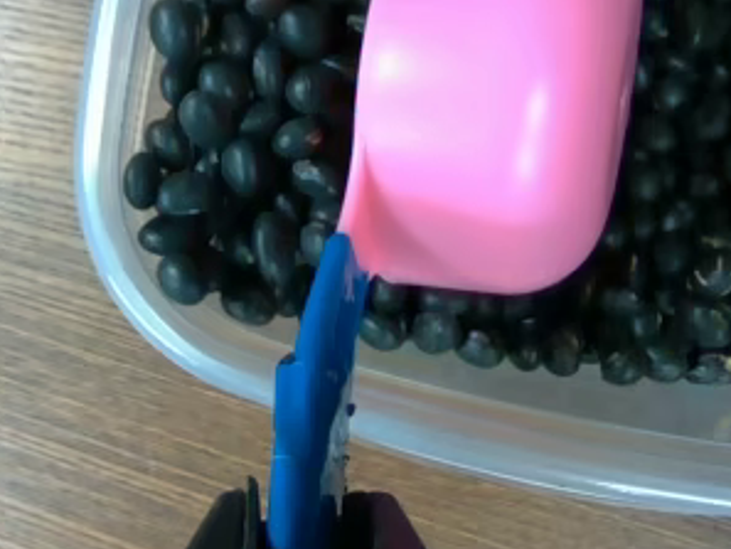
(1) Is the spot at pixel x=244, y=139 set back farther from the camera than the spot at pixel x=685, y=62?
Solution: No
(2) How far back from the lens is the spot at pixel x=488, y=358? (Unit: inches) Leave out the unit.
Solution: 6.3
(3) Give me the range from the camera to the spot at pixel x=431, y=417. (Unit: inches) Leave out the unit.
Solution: 5.4
